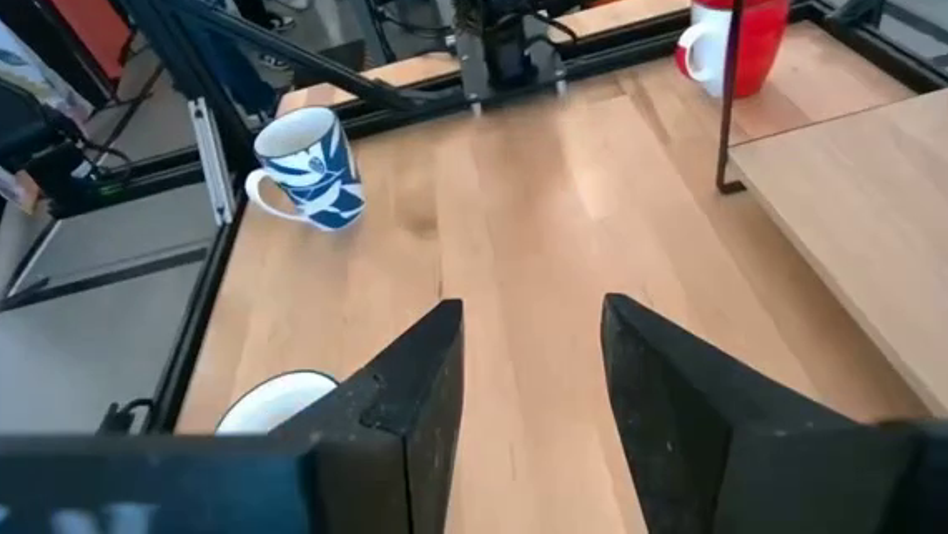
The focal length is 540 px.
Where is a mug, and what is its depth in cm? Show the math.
Pixel: (305, 157)
Edge pixels: (281, 117), (317, 227)
Span in pixels = √((317 - 281)² + (227 - 117)²) = 116 px
Physical span ≈ 11.6 cm
Distance = focal length × physical span / span in pixels = 540 × 11.6 / 116 = 54.0 cm
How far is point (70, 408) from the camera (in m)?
1.62
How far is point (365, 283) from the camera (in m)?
0.51
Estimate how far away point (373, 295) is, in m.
0.49
